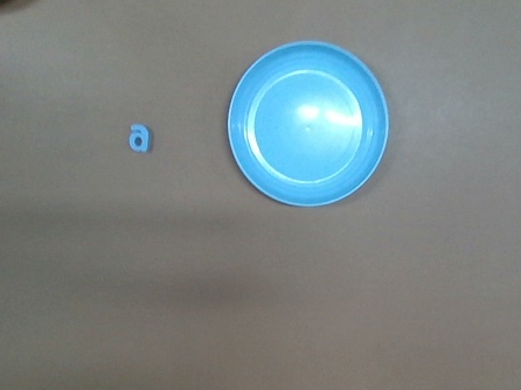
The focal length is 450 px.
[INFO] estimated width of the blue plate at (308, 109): 19.6 centimeters
